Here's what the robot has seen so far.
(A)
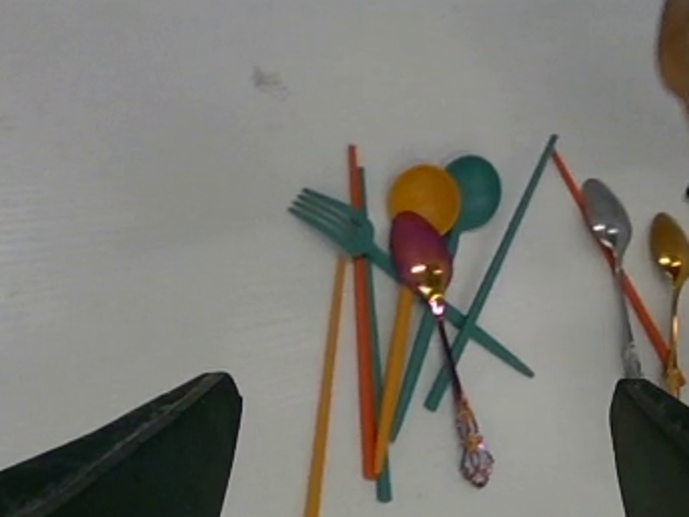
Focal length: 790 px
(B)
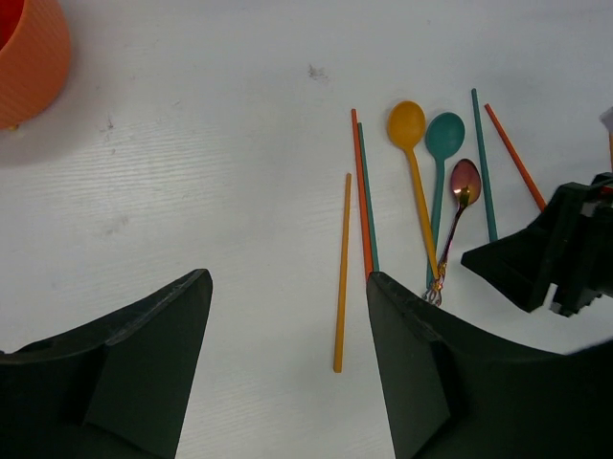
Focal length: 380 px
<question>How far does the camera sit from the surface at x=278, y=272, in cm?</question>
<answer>34.2</answer>
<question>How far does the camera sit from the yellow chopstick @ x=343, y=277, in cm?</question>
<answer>35.3</answer>
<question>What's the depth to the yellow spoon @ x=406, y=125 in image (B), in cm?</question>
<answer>36.2</answer>
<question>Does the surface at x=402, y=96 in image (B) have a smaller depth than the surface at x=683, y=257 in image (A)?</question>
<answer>yep</answer>
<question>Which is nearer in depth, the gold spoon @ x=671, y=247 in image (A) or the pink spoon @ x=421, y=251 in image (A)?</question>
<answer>pink spoon</answer>
